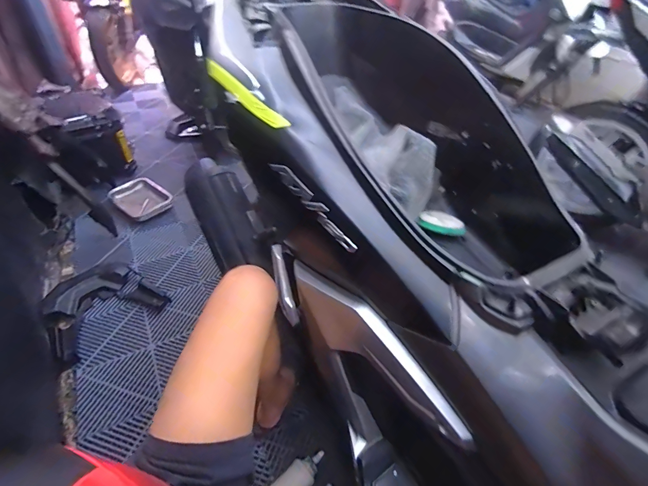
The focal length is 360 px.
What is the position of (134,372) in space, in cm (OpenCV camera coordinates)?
(-55.5, 38.0, 105.2)

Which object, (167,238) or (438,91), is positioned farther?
(167,238)

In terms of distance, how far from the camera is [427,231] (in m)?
0.642

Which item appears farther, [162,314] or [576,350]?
[162,314]

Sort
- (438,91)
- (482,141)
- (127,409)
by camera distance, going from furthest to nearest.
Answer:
(127,409) → (438,91) → (482,141)

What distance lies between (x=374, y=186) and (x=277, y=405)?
64.3 cm

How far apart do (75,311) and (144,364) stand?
1.187 feet

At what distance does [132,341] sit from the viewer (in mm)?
1145

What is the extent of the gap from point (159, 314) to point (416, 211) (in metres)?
0.974

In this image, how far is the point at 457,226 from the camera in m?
0.633

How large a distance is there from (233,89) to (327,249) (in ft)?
0.923

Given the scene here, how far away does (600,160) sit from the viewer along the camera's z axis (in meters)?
1.238

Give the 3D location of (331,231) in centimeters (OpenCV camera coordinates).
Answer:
(1.0, -1.5, 47.2)

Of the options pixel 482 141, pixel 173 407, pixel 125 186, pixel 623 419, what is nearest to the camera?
pixel 623 419

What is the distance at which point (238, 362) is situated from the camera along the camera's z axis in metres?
0.510

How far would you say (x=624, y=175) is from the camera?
4.069 ft

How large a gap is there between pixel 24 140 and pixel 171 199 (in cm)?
54.8

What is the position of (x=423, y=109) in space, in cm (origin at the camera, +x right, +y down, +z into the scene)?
(25.0, -33.4, 90.3)

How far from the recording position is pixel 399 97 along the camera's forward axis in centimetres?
89.3

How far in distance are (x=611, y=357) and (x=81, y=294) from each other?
1.432 metres

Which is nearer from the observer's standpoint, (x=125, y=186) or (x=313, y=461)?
(x=313, y=461)

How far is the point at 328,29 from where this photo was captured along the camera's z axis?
0.767m

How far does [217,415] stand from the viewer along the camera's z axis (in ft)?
1.633
